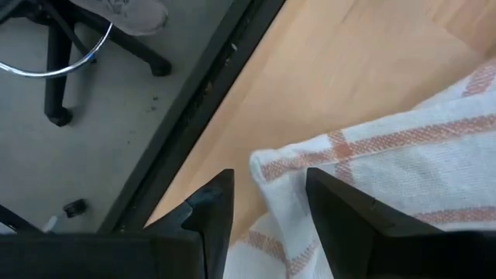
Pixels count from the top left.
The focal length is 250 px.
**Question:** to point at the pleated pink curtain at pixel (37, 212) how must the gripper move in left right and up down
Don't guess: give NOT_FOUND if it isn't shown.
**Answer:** NOT_FOUND

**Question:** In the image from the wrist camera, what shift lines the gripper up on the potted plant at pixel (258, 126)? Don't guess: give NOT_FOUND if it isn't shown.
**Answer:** NOT_FOUND

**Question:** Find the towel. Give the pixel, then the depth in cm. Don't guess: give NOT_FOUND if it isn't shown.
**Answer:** (311, 162), 10.6cm

